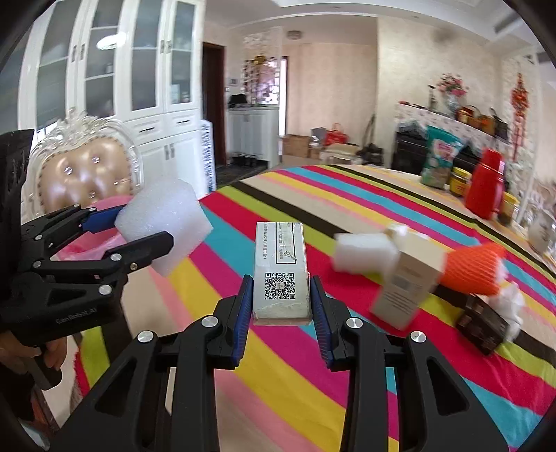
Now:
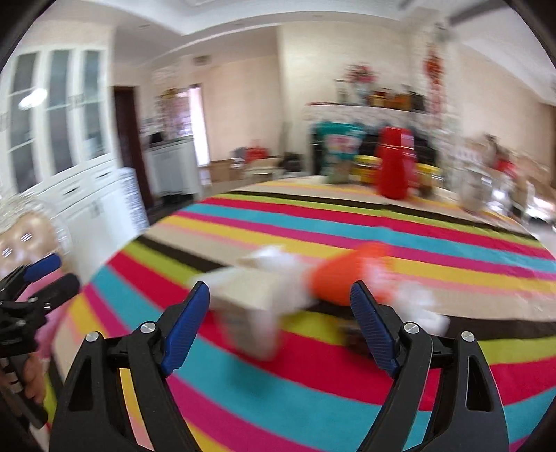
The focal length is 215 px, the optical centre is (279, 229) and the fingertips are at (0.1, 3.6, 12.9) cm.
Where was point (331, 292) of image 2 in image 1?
[453, 278]
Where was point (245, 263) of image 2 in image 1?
[386, 232]
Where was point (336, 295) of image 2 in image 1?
[457, 281]
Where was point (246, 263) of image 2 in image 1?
[387, 232]
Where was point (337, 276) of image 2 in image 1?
[465, 265]
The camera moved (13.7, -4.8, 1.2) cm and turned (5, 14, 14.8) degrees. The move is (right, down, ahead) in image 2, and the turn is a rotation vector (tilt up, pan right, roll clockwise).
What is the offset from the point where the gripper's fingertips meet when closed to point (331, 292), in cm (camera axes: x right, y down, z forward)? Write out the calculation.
Same point in image 1: (453, 278)
Lens distortion: too large to triangulate
Depth: about 25.0 cm
Right of the camera: about 6.3 cm
Down from the camera: about 7.7 cm
From the fingertips = (right, down, depth) - fingertips = (6.3, 7.7, 25.0) - (0.1, 3.6, 12.9) = (6.2, 4.1, 12.1) cm
Between the fingers? no
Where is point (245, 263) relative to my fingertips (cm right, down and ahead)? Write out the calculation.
Same point in image 1: (386, 232)
Lens distortion: too large to triangulate
Depth: about 31.2 cm
Right of the camera = (x - centre x) * depth / focal length = (245 - 279) * 31.2 / 215 = -4.9 cm
Down from the camera = (y - centre y) * depth / focal length = (263 - 229) * 31.2 / 215 = 4.9 cm
From the fingertips = (right, down, depth) - fingertips = (-4.9, 4.9, 31.2) - (0.1, 3.6, 12.9) = (-5.0, 1.3, 18.3) cm
Between the fingers? no
